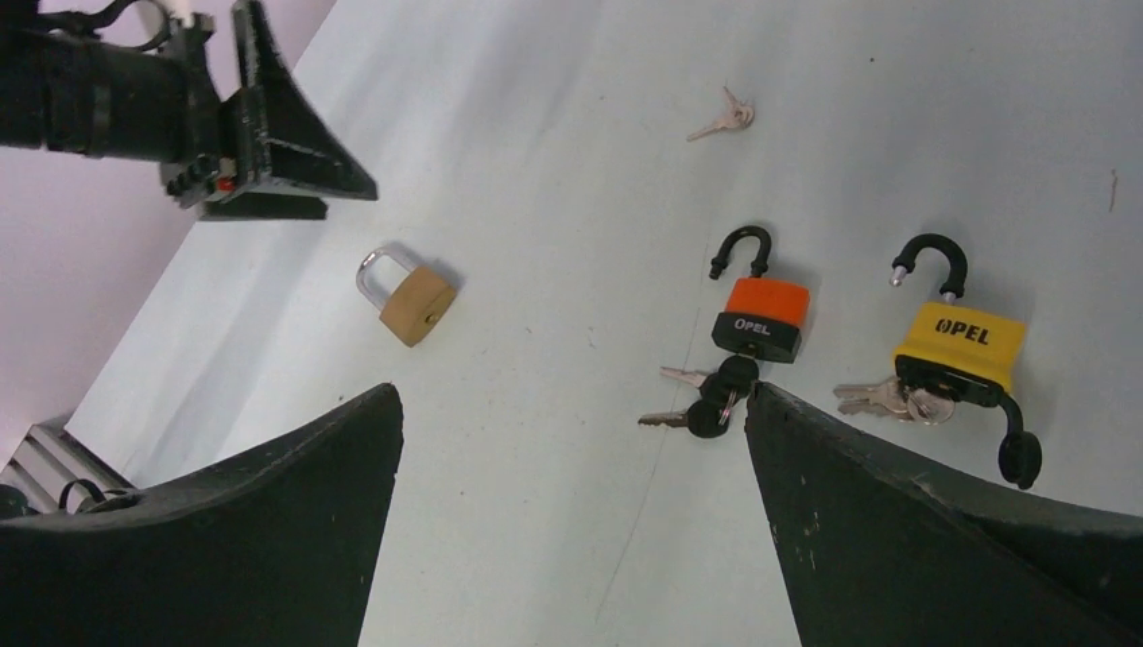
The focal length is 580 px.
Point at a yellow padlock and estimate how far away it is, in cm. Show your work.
Location: (954, 356)
Opposite edges: (934, 393), (1019, 322)
Apparent size = √((1019 - 934)² + (393 - 322)²) = 111 px
Real size ≈ 4.8 cm
Depth = focal length × real size / apparent size = 580 × 4.8 / 111 = 25.1 cm
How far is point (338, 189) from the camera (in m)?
0.348
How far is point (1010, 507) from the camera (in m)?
0.069
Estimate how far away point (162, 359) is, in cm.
61.6
